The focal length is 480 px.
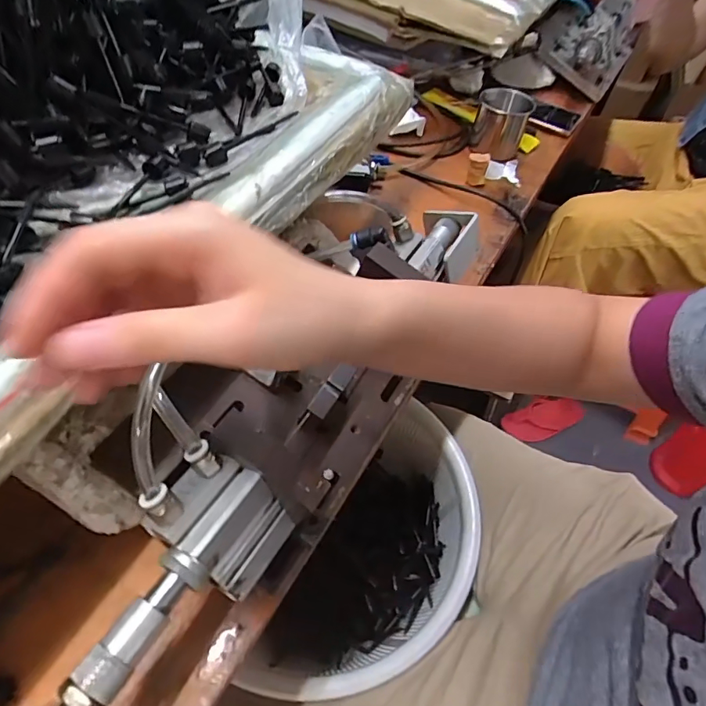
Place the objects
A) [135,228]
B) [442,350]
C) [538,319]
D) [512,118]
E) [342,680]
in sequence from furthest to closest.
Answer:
[512,118]
[342,680]
[538,319]
[442,350]
[135,228]

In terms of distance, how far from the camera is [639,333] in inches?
11.63

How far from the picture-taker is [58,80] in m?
0.313

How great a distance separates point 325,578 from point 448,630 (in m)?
0.145

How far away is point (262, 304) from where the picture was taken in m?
0.175

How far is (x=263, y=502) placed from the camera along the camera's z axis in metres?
0.271

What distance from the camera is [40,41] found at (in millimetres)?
313

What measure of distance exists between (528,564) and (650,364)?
0.265 metres

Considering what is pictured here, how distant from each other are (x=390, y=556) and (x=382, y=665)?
0.124 metres

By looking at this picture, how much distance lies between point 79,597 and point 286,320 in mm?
253

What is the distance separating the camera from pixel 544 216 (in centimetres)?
93.1

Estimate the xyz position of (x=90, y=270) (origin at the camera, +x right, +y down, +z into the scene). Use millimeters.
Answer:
(-91, -29, 167)

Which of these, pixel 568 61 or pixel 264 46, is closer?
pixel 264 46

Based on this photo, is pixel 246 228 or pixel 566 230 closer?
pixel 246 228

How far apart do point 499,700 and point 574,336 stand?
30.2cm

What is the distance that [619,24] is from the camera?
0.918m

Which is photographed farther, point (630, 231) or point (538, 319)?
point (630, 231)

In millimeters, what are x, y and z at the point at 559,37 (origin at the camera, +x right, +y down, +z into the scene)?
(342, -524, 797)

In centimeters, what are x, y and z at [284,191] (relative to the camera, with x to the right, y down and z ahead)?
(-4.9, -11.5, 34.3)

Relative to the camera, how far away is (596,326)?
0.309 m

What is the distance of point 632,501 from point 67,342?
0.530 m

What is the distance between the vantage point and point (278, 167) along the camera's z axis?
1.137 feet

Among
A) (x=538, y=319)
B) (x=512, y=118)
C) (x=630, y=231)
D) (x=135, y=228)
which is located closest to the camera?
(x=135, y=228)
